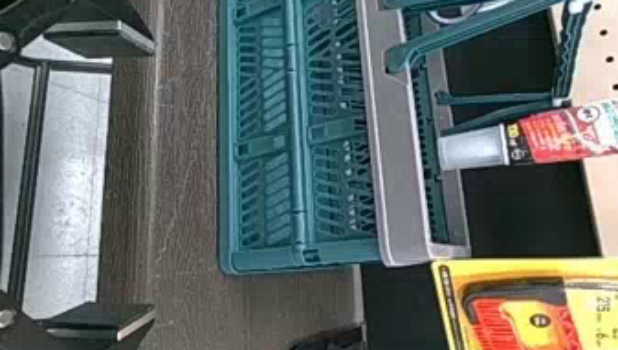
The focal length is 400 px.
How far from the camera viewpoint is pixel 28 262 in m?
0.885

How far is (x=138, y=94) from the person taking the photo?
26.2 centimetres

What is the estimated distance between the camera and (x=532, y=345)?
0.970 ft

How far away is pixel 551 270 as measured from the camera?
258 millimetres

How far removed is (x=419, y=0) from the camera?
24.9cm

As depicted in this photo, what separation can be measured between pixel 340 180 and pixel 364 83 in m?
0.066

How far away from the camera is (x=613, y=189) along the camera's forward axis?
13.79 inches

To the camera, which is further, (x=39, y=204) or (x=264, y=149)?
(x=39, y=204)

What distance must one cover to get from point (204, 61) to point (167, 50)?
0.036 meters

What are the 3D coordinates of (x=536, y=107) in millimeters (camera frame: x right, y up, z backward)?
(222, 66, -372)

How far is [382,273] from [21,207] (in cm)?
78.3

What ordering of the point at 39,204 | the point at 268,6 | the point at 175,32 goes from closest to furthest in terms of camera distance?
the point at 175,32
the point at 268,6
the point at 39,204

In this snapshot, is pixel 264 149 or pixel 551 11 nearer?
pixel 264 149

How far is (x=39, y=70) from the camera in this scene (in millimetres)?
949

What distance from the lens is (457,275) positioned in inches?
11.47

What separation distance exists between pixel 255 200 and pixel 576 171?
321 millimetres

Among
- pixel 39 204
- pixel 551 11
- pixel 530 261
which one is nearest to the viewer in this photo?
pixel 530 261

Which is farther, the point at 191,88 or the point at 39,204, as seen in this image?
the point at 39,204

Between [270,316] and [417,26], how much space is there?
0.350m

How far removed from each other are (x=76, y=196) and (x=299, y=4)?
0.900m

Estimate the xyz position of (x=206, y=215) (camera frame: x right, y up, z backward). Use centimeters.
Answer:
(-7.3, -2.9, -29.3)

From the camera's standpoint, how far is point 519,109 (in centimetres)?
38.0

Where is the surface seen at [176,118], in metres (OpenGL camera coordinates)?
(-0.090, 0.039, -0.281)
